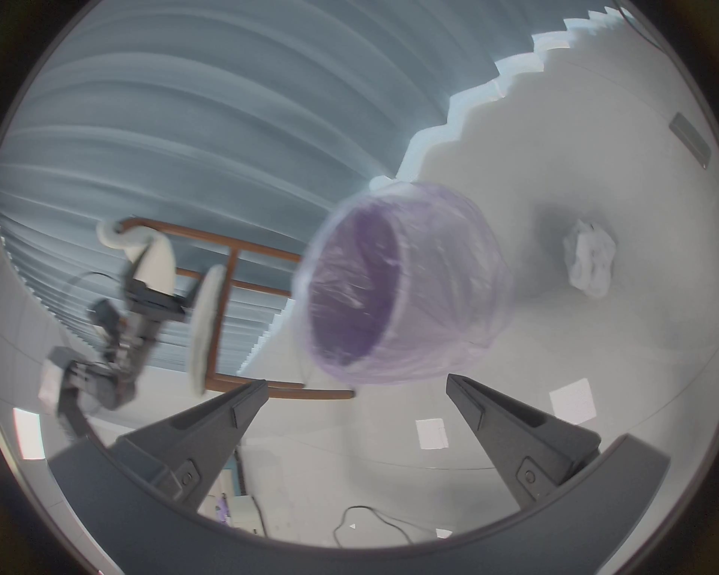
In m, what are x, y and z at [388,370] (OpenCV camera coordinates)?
(0.031, 0.085, 0.192)

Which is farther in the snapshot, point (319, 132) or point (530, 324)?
point (319, 132)

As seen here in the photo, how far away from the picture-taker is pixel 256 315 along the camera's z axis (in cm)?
116.6

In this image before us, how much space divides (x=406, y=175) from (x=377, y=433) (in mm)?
759

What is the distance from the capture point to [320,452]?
0.627 m

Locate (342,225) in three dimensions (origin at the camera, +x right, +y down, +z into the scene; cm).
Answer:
(-2.3, -9.0, 27.3)

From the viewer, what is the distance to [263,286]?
32.96 inches

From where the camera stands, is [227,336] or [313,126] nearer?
[313,126]

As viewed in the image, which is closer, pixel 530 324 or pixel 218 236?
pixel 530 324

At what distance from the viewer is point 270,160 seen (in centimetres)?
45.7

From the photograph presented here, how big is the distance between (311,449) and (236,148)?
111.3 centimetres

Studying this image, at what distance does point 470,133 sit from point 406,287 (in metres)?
0.504

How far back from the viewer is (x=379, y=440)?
0.431m

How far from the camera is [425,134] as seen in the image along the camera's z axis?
0.495 metres

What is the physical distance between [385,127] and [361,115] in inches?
3.46

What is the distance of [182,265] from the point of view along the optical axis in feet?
2.055

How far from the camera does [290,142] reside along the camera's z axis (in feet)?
1.530

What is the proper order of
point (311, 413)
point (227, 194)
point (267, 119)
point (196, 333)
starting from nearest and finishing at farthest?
point (196, 333) < point (267, 119) < point (227, 194) < point (311, 413)

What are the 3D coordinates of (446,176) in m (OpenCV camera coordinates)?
(0.221, -0.283, 0.425)

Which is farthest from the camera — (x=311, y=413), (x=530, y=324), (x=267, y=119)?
(x=311, y=413)

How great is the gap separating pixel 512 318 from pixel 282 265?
2.713 feet

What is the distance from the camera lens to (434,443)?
0.319m

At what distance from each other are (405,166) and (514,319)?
54.7cm
